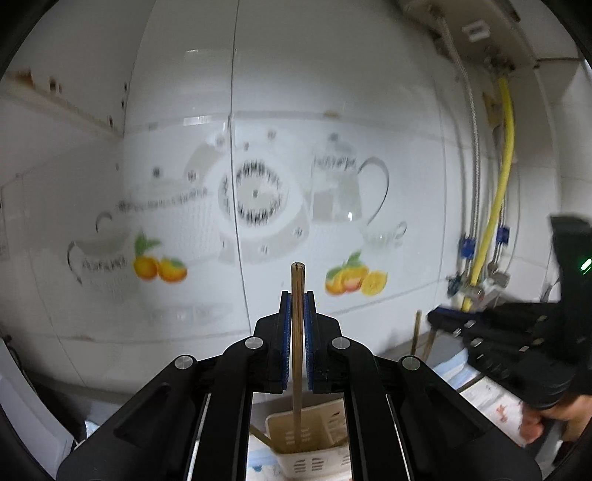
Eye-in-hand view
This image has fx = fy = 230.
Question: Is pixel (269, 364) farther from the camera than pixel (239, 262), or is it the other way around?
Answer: pixel (239, 262)

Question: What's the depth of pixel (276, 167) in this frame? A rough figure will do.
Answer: roughly 24 cm

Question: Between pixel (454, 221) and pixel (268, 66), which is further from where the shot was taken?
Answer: pixel (454, 221)

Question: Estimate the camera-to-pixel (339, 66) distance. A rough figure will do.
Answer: roughly 23 cm

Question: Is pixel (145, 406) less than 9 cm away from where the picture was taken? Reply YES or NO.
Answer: YES

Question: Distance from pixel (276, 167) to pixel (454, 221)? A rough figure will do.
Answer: roughly 33 cm

